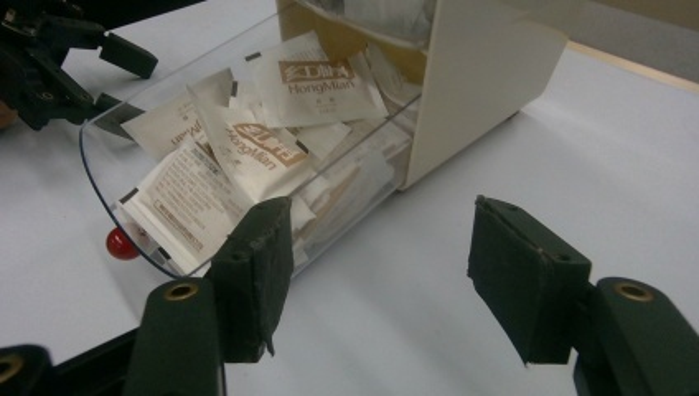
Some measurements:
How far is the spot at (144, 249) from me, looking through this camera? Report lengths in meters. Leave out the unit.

0.170

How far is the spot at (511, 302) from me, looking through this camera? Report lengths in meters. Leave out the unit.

0.081

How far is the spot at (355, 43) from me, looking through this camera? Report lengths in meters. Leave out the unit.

0.219

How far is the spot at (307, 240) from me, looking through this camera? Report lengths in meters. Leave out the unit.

0.173

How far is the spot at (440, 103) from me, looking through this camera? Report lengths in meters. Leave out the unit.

0.178

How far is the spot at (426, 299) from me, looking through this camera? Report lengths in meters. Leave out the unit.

0.188

